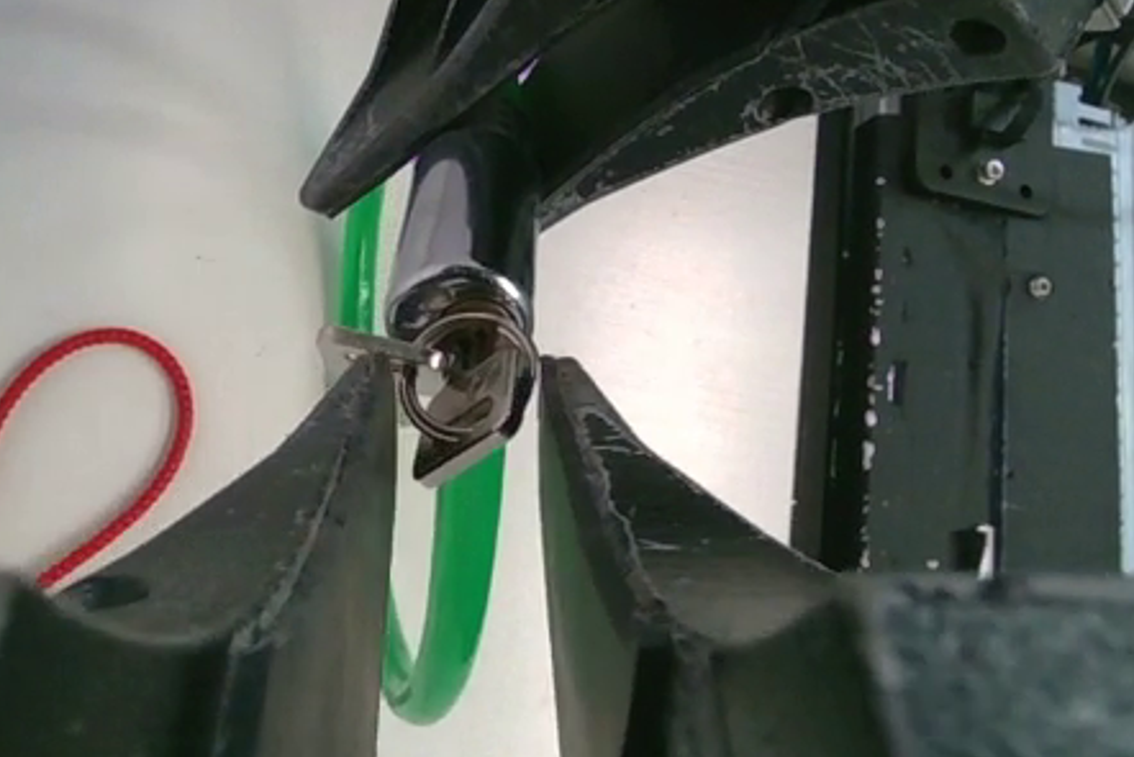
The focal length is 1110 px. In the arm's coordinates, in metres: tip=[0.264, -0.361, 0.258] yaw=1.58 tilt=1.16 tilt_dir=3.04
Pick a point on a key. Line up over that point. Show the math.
Key: at (468, 393)
Spot straight below the gripper: (466, 379)
Error right in the image: about 0.000 m
Error up in the image: about -0.003 m
Image right, in the arm's axes = (cos(yaw), sin(yaw)) = (cos(1.58), sin(1.58)) = (-0.009, 1.000)
Image up, in the arm's axes = (-sin(yaw), cos(yaw)) = (-1.000, -0.009)
Move = error right * image right + error up * image up = 0.000 * (-0.009, 1.000) + (-0.003) * (-1.000, -0.009) = (0.003, 0.000) m
New position = tip + move = (0.264, -0.361) + (0.003, 0.000) = (0.267, -0.361) m
Length of the move = sqrt(0.003^2 + 0.000^2) = 0.003 m
Lined up before moving (within 0.02 m)? 0.003 < 0.02, so yes
